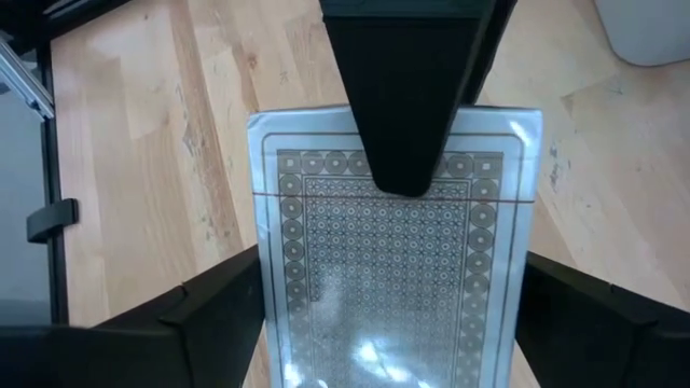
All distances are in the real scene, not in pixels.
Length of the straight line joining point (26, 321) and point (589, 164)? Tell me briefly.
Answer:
Roughly 505 millimeters.
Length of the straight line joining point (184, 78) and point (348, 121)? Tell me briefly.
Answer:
Roughly 343 millimeters.
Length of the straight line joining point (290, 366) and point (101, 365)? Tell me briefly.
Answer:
Roughly 63 millimeters.
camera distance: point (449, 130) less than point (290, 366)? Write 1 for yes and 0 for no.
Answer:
1
